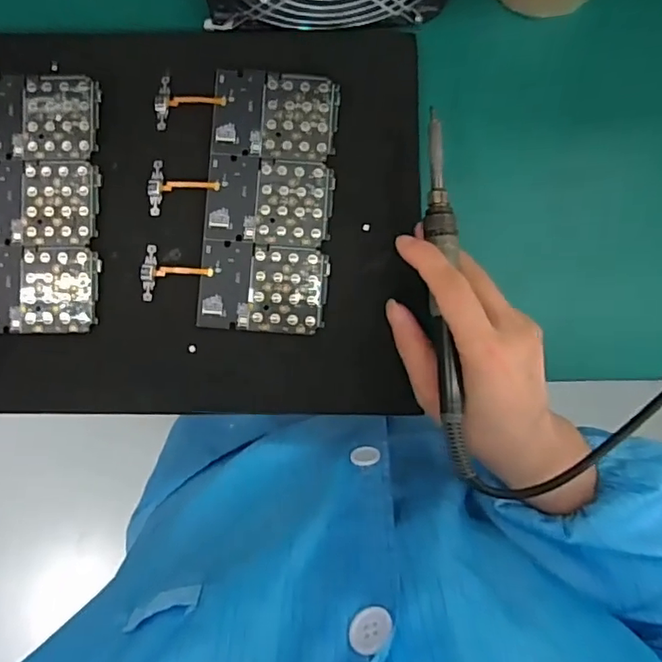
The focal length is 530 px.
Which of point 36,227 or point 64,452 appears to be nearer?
point 36,227

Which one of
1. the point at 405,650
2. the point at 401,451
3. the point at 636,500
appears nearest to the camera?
the point at 405,650

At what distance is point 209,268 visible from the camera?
331 mm

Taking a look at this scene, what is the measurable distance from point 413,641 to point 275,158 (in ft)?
0.869

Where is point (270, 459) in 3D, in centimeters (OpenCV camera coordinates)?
(-4.6, 9.1, 39.3)

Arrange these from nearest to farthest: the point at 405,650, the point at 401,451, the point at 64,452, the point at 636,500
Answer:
1. the point at 405,650
2. the point at 636,500
3. the point at 401,451
4. the point at 64,452

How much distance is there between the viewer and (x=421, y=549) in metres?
0.282

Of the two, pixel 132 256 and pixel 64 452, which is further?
pixel 64 452

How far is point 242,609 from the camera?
0.256 m

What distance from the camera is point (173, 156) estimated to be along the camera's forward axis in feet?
1.073

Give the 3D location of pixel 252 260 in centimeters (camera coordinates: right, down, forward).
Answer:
(-5.1, -4.6, 33.3)

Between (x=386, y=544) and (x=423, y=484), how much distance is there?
0.183ft

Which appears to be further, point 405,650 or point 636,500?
point 636,500

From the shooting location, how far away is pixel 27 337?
1.055 ft

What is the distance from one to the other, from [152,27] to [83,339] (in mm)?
210

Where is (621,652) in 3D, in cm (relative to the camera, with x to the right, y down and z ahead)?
(12.3, 13.6, 26.0)

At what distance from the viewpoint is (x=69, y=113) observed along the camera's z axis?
315 millimetres

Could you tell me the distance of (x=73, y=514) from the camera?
649 mm

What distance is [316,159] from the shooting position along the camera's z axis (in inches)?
13.17

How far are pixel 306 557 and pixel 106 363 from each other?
0.165 m

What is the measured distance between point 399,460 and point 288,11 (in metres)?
0.295

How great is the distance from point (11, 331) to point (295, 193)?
0.659ft

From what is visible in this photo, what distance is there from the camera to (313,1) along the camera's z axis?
30.6cm
